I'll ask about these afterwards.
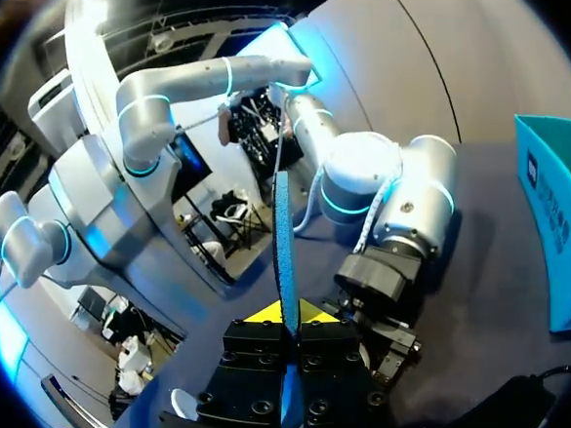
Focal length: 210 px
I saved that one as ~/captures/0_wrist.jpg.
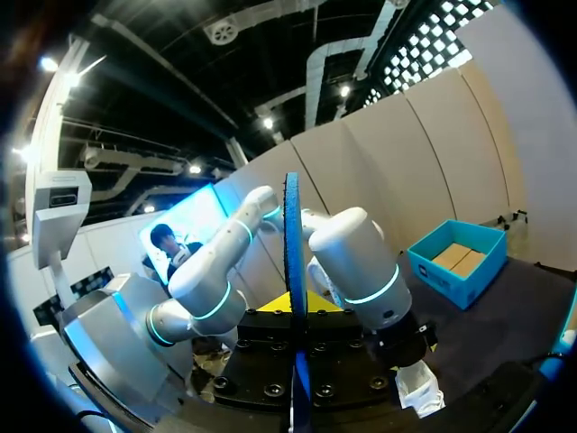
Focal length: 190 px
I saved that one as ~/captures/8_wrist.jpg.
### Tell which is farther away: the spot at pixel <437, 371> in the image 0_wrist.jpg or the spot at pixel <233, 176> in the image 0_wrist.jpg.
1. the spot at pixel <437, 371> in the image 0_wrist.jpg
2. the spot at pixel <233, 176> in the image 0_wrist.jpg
2

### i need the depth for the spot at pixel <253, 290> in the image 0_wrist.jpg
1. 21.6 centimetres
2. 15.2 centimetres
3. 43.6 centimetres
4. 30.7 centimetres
3

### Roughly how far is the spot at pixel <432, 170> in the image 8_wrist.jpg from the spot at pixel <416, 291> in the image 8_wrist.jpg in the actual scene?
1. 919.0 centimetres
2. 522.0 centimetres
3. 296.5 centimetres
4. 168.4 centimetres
4

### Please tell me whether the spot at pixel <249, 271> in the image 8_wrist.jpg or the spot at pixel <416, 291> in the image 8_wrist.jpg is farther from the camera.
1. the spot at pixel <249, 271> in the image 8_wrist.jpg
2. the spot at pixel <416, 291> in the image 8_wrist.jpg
1

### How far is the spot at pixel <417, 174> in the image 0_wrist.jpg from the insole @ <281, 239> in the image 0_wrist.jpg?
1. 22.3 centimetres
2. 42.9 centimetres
1

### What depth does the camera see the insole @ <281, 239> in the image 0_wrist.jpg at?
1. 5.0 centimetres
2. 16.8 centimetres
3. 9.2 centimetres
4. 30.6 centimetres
3

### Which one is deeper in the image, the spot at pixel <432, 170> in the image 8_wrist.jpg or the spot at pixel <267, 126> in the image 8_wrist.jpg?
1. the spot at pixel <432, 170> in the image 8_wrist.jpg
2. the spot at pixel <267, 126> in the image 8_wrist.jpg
2

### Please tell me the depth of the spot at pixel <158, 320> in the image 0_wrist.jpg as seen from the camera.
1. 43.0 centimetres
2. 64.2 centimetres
2

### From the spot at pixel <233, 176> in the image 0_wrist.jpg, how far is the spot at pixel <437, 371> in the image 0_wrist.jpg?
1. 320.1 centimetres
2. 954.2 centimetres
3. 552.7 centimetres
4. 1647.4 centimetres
1

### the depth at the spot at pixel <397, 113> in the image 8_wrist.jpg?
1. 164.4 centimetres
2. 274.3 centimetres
1

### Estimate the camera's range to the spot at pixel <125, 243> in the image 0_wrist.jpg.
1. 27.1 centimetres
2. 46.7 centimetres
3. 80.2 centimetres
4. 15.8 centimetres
2

